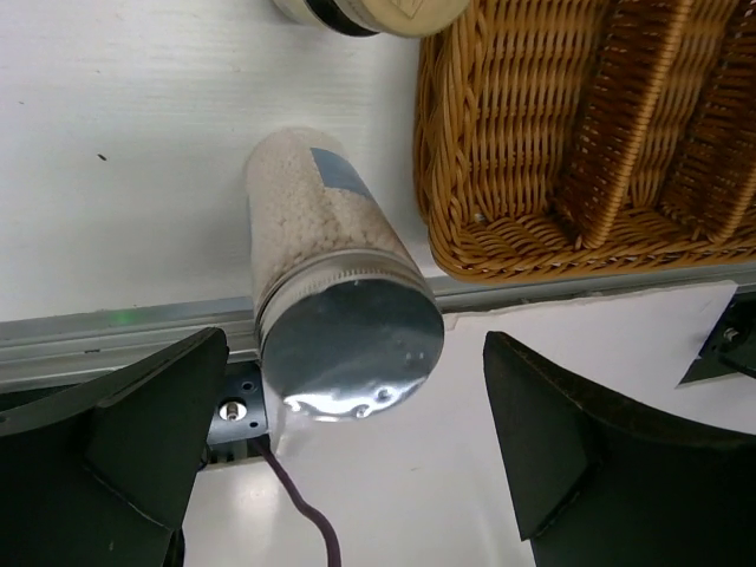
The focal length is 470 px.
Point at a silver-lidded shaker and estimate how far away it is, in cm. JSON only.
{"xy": [336, 301], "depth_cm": 12.7}
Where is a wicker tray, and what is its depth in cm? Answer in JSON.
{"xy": [567, 130], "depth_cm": 27.4}
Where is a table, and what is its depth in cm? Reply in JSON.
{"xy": [142, 142], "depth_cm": 23.0}
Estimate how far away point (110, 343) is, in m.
0.291
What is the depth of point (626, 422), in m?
0.074
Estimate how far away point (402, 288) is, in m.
0.131
